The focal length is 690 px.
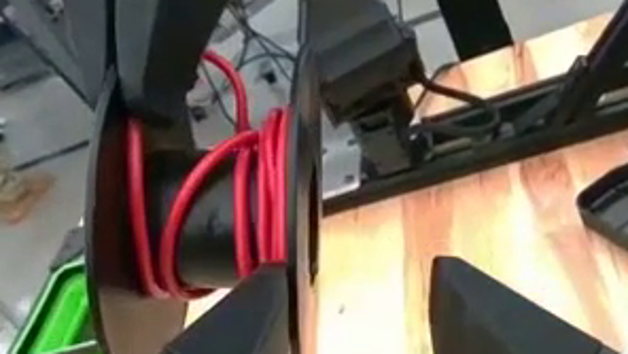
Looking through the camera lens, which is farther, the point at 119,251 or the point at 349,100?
the point at 349,100

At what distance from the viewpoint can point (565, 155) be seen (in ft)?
1.77

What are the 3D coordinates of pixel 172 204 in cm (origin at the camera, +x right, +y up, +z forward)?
(-2.6, -0.5, 12.7)

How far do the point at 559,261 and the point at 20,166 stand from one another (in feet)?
10.18

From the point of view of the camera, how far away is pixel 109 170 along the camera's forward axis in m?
0.12

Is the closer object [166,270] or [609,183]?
[166,270]

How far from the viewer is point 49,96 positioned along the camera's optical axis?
12.272 ft

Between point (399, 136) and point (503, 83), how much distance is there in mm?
145

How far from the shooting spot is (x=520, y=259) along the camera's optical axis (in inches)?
18.94

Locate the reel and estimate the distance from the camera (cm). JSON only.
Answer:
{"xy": [217, 219], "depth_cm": 12.6}

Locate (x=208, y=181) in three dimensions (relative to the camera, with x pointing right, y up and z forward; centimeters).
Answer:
(-1.9, -0.1, 12.7)

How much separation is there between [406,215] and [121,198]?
0.46 m

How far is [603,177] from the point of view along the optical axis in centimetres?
48.0

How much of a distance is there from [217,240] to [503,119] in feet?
1.61

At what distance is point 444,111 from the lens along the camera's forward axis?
622 mm

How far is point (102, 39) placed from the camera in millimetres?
118

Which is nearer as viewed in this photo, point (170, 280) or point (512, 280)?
point (170, 280)

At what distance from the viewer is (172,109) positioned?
0.12 meters
